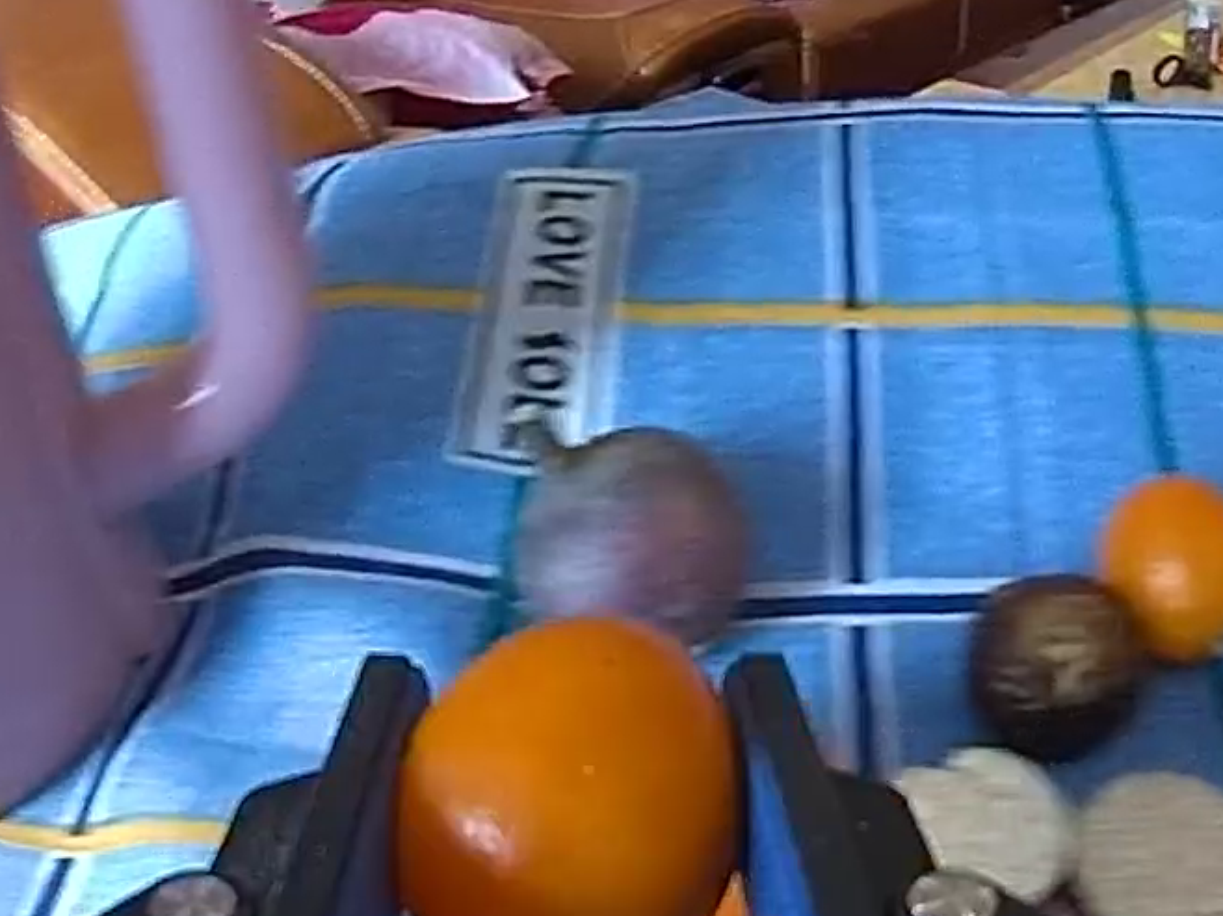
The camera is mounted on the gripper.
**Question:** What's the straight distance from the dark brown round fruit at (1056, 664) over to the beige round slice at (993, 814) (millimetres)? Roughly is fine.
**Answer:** 46

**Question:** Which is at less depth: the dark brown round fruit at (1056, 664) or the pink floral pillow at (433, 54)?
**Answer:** dark brown round fruit

